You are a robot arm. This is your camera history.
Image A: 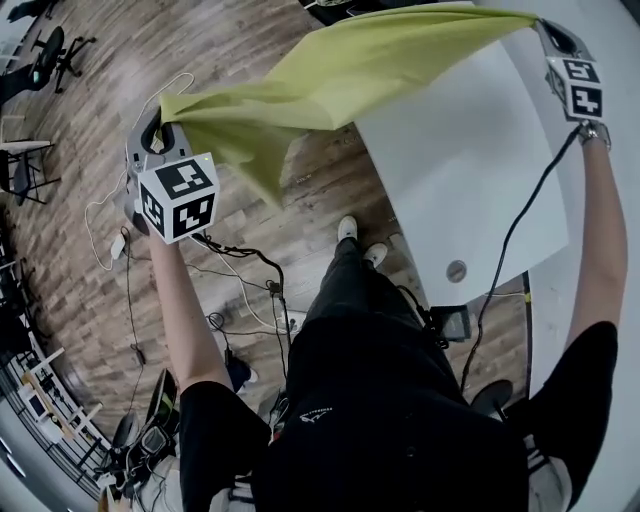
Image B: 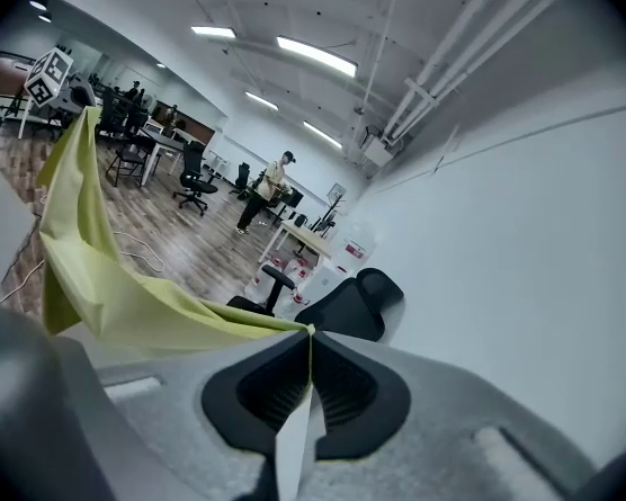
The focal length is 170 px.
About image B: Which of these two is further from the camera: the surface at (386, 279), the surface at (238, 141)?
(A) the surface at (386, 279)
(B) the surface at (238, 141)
(B) the surface at (238, 141)
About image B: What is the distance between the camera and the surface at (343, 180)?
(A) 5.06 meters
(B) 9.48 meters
(A) 5.06 meters
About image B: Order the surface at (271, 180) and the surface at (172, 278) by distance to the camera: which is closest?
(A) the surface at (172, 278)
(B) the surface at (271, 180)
(A) the surface at (172, 278)
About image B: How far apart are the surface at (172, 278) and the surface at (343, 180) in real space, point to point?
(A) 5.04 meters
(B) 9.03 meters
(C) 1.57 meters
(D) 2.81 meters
(A) 5.04 meters
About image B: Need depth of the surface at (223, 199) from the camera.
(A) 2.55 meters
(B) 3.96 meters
(B) 3.96 meters
